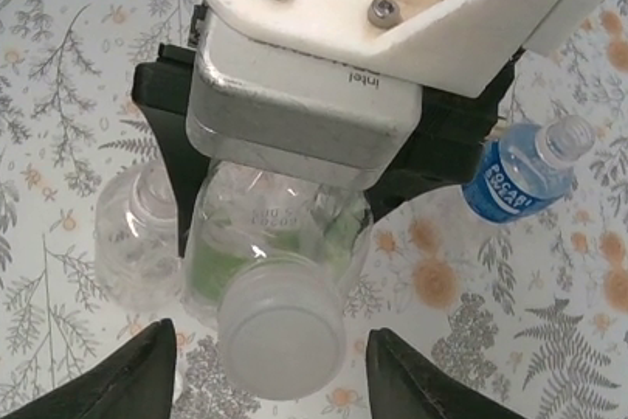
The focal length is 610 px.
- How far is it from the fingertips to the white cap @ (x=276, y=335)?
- 0.4 cm
